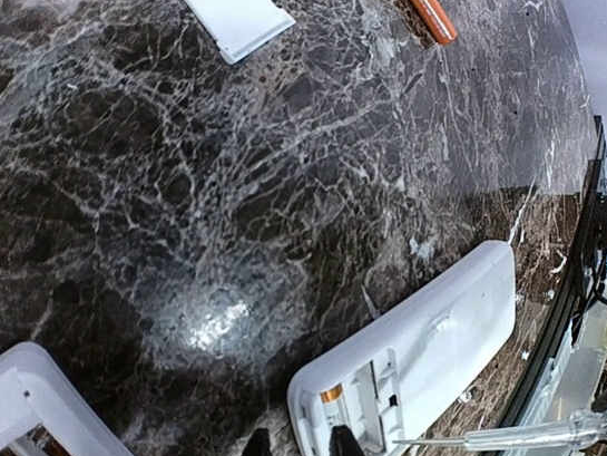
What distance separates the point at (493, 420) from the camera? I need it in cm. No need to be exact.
22 cm

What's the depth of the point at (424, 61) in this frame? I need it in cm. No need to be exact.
15 cm

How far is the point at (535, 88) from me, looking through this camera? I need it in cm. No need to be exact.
24 cm

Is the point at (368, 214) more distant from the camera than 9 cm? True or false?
True

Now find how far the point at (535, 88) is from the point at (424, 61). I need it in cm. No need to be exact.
16 cm

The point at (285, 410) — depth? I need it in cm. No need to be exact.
11 cm

